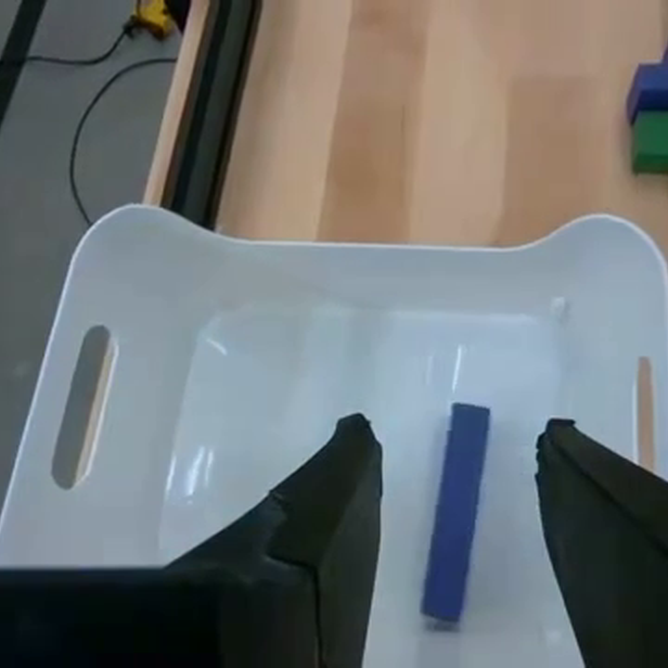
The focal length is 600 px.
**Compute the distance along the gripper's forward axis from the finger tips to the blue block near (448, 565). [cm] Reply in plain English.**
Projected onto the approach axis, the distance from the fingertips to the blue block near (448, 565) comes to 7.7 centimeters.

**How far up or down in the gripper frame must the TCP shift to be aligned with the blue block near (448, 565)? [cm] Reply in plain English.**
For the arm to point straight at the blue block near (448, 565), its up/down shift in gripper coordinates is 9.3 centimeters down.

